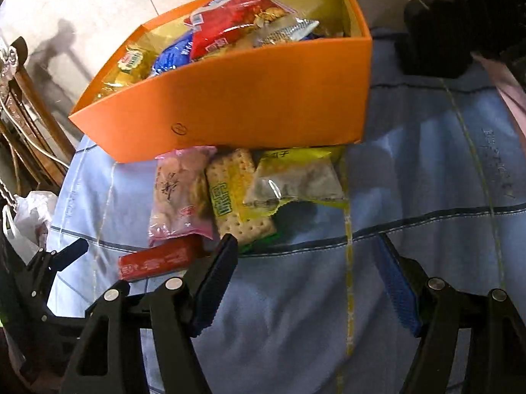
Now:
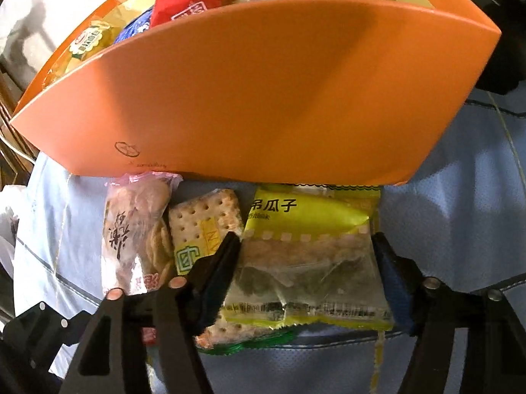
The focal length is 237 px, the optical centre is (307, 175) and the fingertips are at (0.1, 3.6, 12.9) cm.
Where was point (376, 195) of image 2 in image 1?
[341, 146]
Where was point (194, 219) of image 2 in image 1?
[223, 168]
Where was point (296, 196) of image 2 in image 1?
[287, 147]
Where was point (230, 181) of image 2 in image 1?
[246, 147]
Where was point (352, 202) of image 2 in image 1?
[324, 148]
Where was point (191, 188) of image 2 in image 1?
[220, 155]
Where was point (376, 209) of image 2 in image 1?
[342, 156]
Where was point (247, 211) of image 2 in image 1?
[258, 160]
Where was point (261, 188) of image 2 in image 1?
[268, 150]
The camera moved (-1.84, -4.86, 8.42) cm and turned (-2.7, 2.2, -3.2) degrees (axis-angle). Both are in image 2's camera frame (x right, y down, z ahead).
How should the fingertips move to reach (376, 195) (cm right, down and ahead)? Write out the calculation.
Same point in image 1: (341, 146)
Lens distortion: small
Corrected for the turn = (341, 146) rotated by (2.7, -2.2, 3.2) degrees = (334, 136)
Disparity in y = 136 - 195 = -59 px
Pixels from centre = 136 - 175 = -39 px
Depth = (focal length * move down - pixels from centre * move ahead) / disparity = (237 * (-4.86) - (-39) * 8.42) / (-59) = (-1151.82 - (-328.38)) / (-59) = -823.44 / (-59) = 14.0 cm
Right of the camera: about 4.2 cm
Down from the camera: about 1.3 cm
Offset = (right, down, depth) - fingertips = (4.2, 1.3, 14.0) - (0.1, 3.6, 12.9) = (4.1, -2.3, 1.1) cm
Would the fingertips close on that exact spot? no
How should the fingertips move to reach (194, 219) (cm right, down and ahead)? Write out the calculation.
Same point in image 1: (223, 168)
Lens distortion: large, but it mostly cancels out here
Corrected for the turn = (223, 168) rotated by (2.7, -2.2, 3.2) degrees = (213, 152)
Disparity in y = 152 - 219 = -67 px
Pixels from centre = 152 - 175 = -23 px
Depth = (focal length * move down - pixels from centre * move ahead) / disparity = (237 * (-4.86) - (-23) * 8.42) / (-67) = (-1151.82 - (-193.66)) / (-67) = -958.16 / (-67) = 14.3 cm
Right of the camera: about -7.5 cm
Down from the camera: about 3.0 cm
Offset = (right, down, depth) - fingertips = (-7.5, 3.0, 14.3) - (0.1, 3.6, 12.9) = (-7.6, -0.6, 1.4) cm
Would the fingertips close on that exact spot? no
